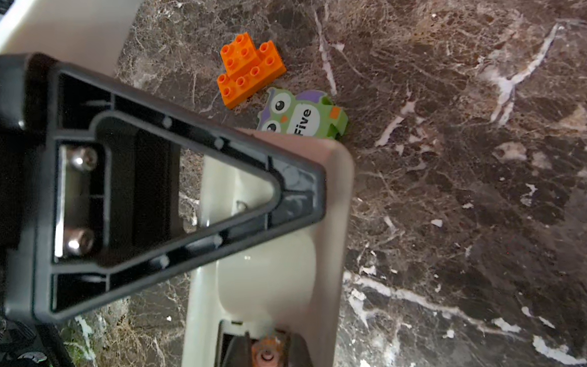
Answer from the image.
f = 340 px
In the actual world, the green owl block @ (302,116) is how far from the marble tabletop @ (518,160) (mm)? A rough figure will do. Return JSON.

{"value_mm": 140}

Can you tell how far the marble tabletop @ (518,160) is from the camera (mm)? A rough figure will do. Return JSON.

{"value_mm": 217}

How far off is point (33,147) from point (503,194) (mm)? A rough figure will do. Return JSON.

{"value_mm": 235}

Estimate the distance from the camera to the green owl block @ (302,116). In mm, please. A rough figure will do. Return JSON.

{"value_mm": 261}

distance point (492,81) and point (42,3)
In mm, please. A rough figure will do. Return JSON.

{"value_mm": 249}

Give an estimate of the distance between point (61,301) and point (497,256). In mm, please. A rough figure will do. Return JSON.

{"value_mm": 218}

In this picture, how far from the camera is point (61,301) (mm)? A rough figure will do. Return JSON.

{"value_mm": 86}

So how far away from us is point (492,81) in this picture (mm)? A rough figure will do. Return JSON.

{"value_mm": 233}

